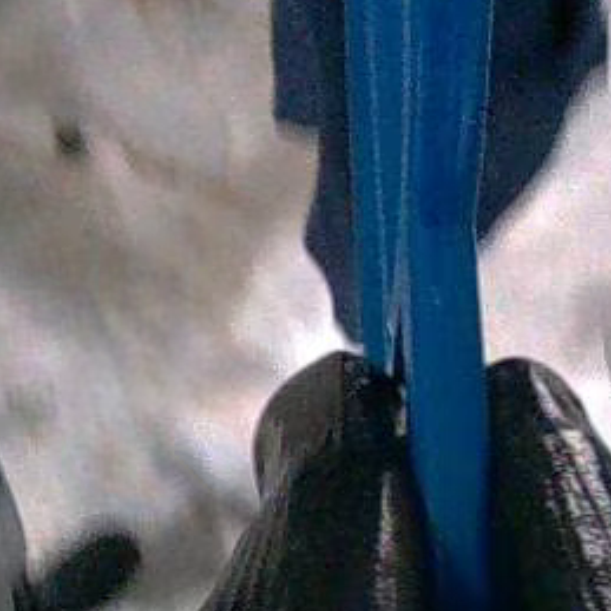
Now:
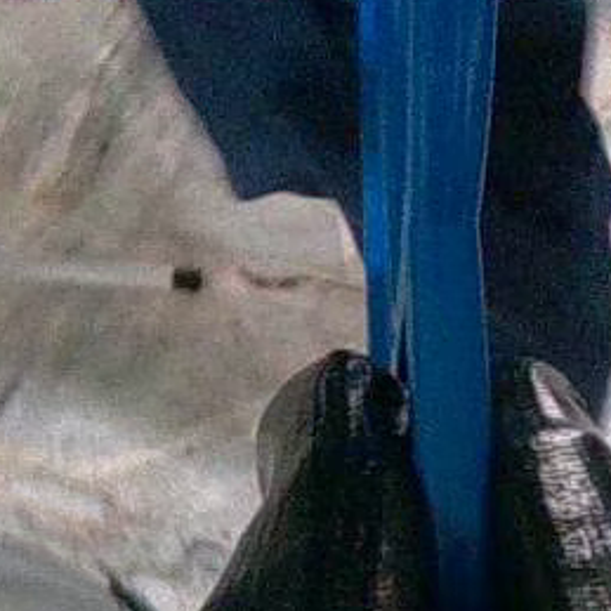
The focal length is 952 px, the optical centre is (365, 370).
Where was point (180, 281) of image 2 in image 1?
[60, 139]
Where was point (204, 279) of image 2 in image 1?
[84, 143]
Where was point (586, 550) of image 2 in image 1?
on the gripper
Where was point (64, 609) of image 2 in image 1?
out of view
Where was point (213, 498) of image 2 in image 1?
[48, 358]
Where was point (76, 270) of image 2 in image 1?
out of view
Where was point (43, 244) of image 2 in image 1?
out of view
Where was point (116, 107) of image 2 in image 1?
out of view
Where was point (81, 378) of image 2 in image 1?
out of view
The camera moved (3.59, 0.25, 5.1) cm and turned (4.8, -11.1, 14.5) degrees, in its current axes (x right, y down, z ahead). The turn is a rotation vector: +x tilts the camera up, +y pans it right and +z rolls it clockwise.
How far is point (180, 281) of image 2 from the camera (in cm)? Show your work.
Same point in image 1: (60, 139)
Lens distortion: small
With the camera's turn undone = (60, 139) rotated by (-4.8, 11.1, -14.5) degrees = (220, 286)
Parallax in x = 220 − 180 = 40 px
Pixels from centre = 220 − 365 = -145 px
Depth = (focal length × move right − pixels from centre × move ahead) / parallax = (952 × 3.59 − (-145) × 5.1) / 40 = (3417.68 − (-739.5)) / 40 = 4157.18 / 40 = 103.9 cm
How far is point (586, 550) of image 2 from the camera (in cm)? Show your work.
Same point in image 1: it moves with the camera, so can't triangulate
Depth by eye ≈ 6.4 cm
